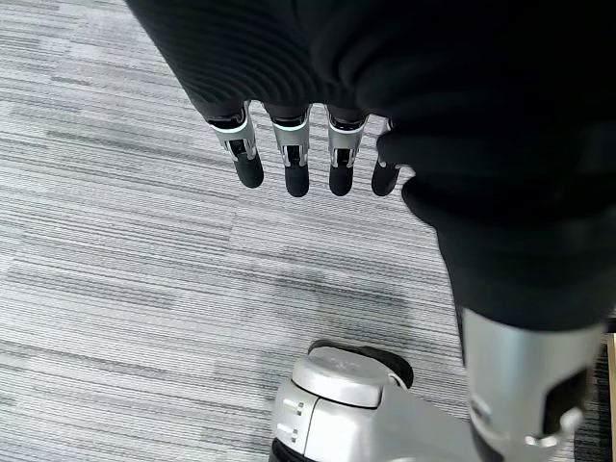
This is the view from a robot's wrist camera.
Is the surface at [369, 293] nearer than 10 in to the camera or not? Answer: No
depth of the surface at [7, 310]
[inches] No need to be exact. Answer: About 21 in from the camera.
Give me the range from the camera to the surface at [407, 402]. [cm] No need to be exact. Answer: Somewhere near 24 cm.
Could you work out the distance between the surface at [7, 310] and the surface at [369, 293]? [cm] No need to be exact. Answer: My estimate is 64 cm.
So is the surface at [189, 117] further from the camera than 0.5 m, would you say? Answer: Yes
